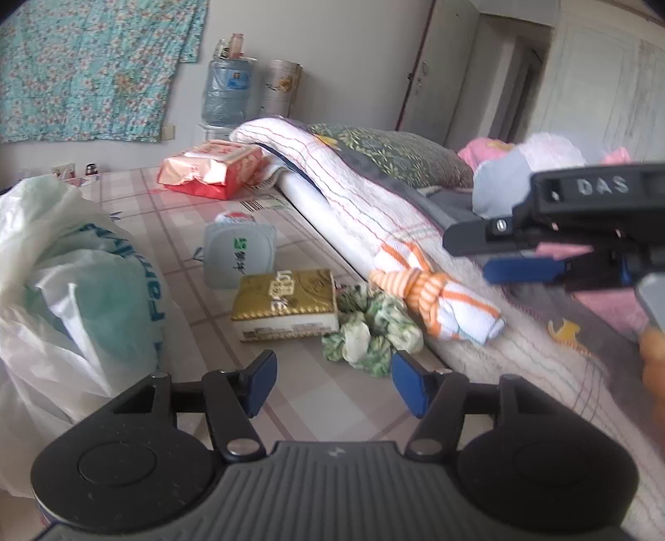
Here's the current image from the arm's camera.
Estimate the depth separation of point <321, 298> relative to point <89, 308>.
(A) 9.7 centimeters
(B) 6.8 centimeters
(A) 9.7 centimeters
Let me know the depth of point <304, 276>.
(A) 22.7 centimeters
(B) 12.8 centimeters
(A) 22.7 centimeters
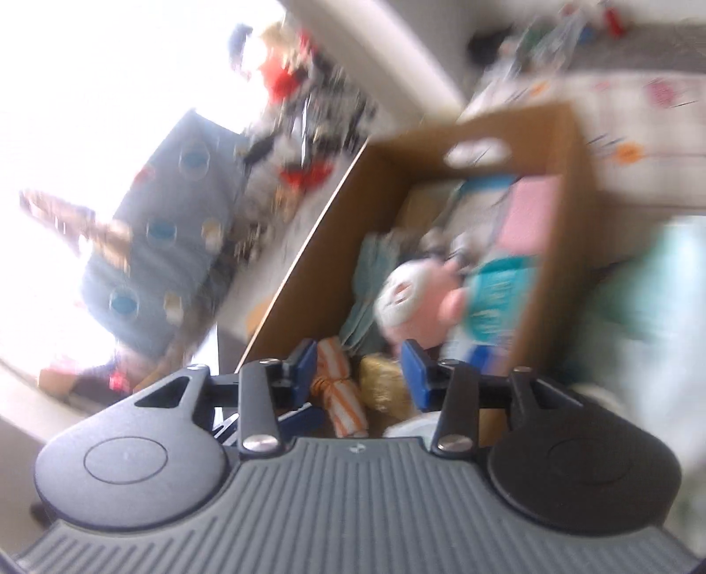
Estimate the depth separation of point <438, 83> relative to point <513, 142>.
(A) 53.9 centimeters
(B) 553.5 centimeters
(C) 254.6 centimeters
(D) 117.1 centimeters
(D) 117.1 centimeters
Let me know the depth of point <420, 97>.
(A) 165.5 centimeters
(B) 76.3 centimeters
(A) 165.5 centimeters
